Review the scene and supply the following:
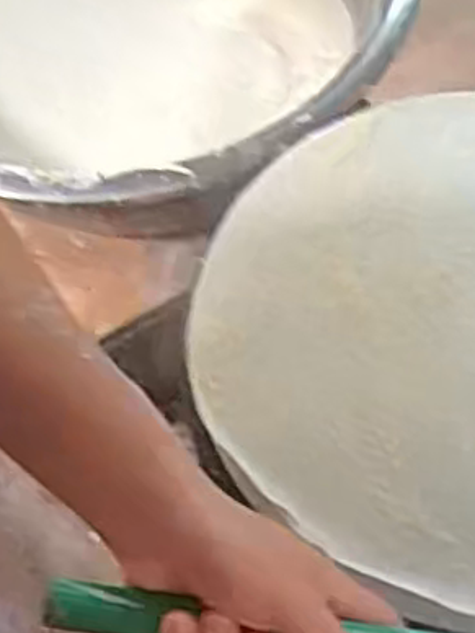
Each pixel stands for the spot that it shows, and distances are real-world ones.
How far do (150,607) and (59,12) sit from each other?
2.466 feet

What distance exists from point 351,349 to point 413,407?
0.055 metres

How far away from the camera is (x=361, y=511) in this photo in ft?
1.927

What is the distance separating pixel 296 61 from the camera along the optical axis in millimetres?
993

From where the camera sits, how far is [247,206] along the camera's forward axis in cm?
70.1

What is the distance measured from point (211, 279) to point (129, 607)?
294mm

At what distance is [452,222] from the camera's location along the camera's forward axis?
0.679 meters

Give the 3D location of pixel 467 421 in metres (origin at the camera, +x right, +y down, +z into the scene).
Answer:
(0.136, 0.062, 0.606)

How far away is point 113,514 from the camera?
43.3 centimetres

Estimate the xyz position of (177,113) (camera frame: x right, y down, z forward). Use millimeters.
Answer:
(-55, -188, 992)

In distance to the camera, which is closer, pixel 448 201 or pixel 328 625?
pixel 328 625

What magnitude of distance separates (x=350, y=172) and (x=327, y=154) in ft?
0.071

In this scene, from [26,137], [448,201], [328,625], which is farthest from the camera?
[26,137]

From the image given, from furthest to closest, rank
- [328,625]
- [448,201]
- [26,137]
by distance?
[26,137]
[448,201]
[328,625]

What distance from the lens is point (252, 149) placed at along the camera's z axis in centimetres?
80.5

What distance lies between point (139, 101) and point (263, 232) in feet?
1.196

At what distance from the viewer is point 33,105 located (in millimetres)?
998

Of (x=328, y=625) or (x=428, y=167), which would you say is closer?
(x=328, y=625)

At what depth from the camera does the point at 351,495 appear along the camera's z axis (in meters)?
0.593

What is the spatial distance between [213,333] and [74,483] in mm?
232

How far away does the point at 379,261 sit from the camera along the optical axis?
2.201 feet

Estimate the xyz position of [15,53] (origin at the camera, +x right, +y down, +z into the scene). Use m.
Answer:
(-0.206, -0.246, 1.020)
